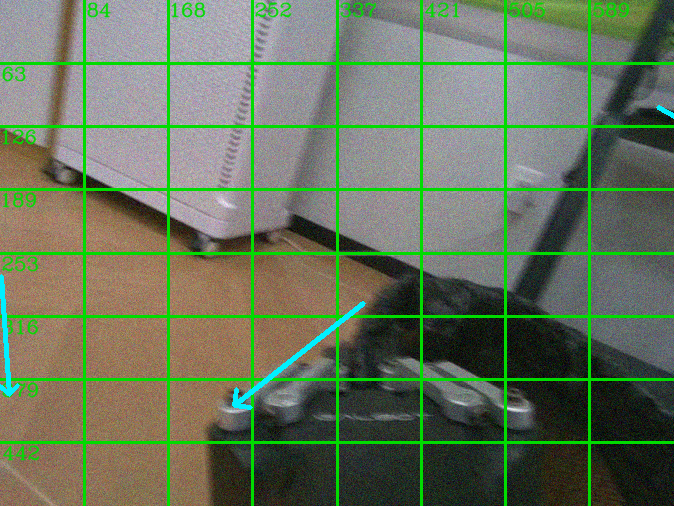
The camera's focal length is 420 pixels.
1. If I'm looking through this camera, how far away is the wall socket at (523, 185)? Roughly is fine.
The camera is 109 cm from the wall socket at (523, 185).
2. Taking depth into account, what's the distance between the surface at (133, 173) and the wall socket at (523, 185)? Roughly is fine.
Somewhere around 99 cm.
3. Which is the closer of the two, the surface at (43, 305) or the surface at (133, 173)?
Pretty sure it's the surface at (43, 305).
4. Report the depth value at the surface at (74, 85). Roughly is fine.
Close to 102 cm.
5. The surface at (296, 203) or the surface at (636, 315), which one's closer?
That's the surface at (636, 315).
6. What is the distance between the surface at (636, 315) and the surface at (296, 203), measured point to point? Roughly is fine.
That's roughly 102 cm.
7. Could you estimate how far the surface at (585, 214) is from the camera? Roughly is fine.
Maybe 107 cm.
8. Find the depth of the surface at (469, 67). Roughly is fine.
It's roughly 112 cm from the lens.
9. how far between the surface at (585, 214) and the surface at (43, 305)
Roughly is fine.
Roughly 118 cm.
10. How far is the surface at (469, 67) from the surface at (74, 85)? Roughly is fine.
approx 101 cm
